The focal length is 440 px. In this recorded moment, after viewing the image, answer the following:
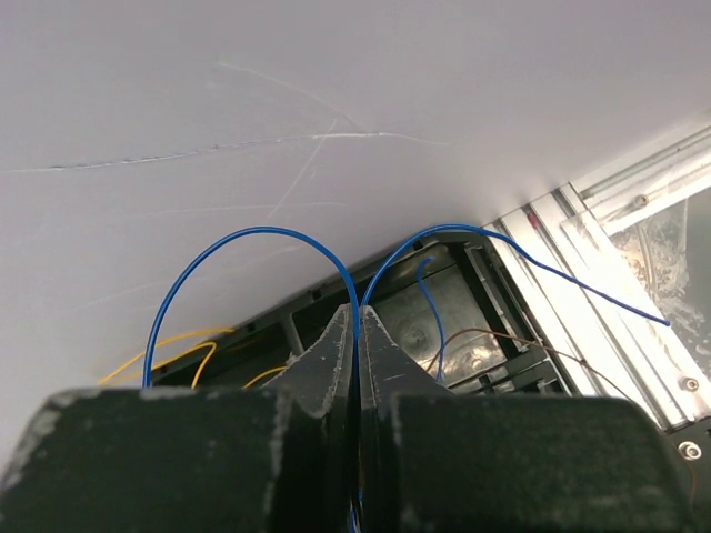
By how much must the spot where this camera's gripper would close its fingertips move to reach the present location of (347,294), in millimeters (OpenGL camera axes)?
(-10, -4, -204)

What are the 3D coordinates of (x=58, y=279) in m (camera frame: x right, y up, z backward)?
(-0.139, -0.005, -0.198)

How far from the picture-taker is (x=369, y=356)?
0.098m

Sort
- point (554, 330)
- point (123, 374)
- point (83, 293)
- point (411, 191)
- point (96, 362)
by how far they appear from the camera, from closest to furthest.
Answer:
point (83, 293)
point (411, 191)
point (96, 362)
point (123, 374)
point (554, 330)

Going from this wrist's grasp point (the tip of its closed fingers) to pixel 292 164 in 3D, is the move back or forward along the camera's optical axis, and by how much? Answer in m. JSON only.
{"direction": "forward", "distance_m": 0.047}

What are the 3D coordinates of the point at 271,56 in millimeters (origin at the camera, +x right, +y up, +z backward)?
(-29, 70, -141)

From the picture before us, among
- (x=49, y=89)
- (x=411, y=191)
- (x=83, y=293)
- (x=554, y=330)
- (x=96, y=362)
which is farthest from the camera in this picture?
(x=554, y=330)

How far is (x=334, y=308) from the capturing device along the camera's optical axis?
36.5cm

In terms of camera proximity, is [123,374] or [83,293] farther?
[123,374]

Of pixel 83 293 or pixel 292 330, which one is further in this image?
pixel 292 330

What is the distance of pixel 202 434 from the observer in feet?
0.104

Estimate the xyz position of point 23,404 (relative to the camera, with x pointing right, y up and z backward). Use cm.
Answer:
(-24.4, -9.8, -31.1)

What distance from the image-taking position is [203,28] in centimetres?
12.3

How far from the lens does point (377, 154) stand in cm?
21.8

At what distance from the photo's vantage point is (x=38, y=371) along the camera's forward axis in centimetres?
27.4

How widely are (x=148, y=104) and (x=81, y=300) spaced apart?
0.133 m

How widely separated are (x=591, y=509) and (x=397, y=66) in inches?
6.66

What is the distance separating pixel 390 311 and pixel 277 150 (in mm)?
252

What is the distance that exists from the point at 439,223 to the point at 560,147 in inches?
4.05

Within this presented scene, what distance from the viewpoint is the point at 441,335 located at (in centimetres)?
39.2

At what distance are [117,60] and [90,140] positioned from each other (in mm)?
32

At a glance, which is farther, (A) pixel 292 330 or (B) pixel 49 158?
(A) pixel 292 330

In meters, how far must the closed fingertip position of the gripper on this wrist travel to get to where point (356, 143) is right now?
0.092

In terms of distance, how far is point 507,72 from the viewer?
202 millimetres

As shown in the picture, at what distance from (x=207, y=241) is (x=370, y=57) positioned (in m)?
0.122

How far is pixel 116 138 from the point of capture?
0.143 m

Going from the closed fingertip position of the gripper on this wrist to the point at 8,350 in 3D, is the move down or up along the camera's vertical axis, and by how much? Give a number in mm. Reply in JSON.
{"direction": "down", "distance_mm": 27}
